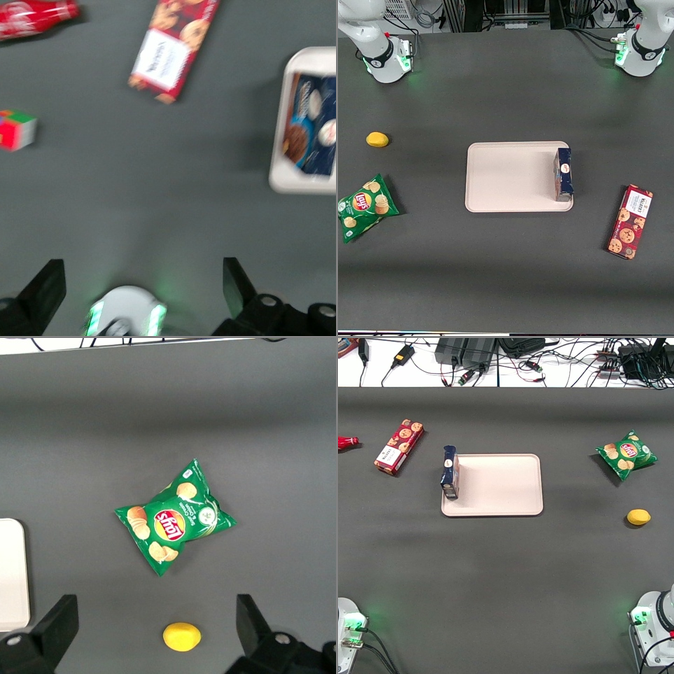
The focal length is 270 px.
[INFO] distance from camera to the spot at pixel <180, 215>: 561 mm
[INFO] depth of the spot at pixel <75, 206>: 559 mm
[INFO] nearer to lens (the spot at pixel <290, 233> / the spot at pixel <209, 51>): The spot at pixel <209, 51>
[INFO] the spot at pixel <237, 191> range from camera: 539 mm
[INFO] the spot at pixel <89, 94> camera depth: 474 mm
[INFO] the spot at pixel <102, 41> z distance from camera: 442 mm
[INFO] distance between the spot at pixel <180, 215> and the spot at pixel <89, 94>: 294 mm
